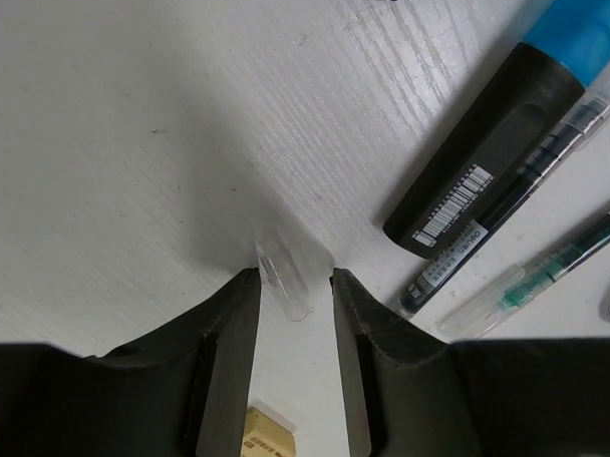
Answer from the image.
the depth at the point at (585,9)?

~11 cm

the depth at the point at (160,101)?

~12 cm

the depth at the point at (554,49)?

~11 cm

